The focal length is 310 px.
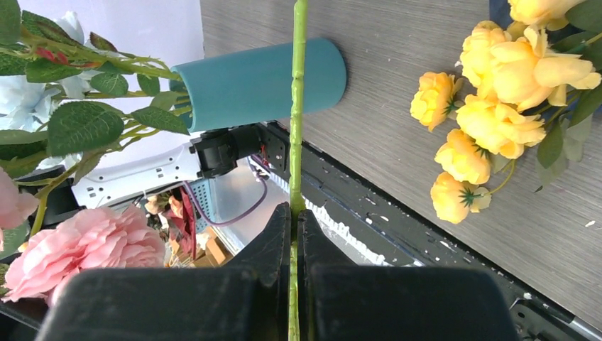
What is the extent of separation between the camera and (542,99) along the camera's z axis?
8.60 inches

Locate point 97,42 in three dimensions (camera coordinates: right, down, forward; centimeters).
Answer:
(-16.6, -10.4, 24.5)

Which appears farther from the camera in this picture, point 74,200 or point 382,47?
point 74,200

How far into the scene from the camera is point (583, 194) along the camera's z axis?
264mm

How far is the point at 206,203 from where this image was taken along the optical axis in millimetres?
1020

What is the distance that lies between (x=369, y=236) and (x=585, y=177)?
0.945ft

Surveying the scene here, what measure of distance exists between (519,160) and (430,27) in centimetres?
15.9

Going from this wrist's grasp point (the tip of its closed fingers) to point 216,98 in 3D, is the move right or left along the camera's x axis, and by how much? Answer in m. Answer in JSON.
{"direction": "left", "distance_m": 0.087}

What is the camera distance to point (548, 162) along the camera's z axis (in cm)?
23.9

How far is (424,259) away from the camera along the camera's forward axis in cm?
42.6

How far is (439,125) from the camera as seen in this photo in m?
0.345

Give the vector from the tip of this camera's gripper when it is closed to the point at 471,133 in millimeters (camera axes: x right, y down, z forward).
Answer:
(153, -51, 122)

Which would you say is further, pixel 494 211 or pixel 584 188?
pixel 494 211

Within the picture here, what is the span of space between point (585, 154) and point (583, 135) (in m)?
0.037

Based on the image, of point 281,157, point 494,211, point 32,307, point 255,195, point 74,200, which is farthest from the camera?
point 255,195

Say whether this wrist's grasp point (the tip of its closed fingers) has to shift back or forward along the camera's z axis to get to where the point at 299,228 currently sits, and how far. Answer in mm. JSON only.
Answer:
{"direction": "back", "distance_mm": 41}

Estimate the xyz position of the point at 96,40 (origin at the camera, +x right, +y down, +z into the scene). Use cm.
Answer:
(-16.6, -10.5, 24.3)

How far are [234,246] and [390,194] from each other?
2.414 feet

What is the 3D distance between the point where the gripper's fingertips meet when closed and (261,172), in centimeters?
55.5

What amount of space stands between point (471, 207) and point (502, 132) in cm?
10.9

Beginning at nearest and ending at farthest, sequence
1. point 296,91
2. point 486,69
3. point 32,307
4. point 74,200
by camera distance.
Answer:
point 296,91
point 32,307
point 486,69
point 74,200

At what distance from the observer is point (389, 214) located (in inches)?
17.62

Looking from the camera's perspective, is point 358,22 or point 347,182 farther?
point 347,182

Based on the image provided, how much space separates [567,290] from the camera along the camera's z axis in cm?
30.0

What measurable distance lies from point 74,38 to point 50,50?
1.05 inches

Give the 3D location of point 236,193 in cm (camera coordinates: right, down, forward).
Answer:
(-18.6, 6.2, 86.4)

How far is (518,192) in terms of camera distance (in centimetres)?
30.4
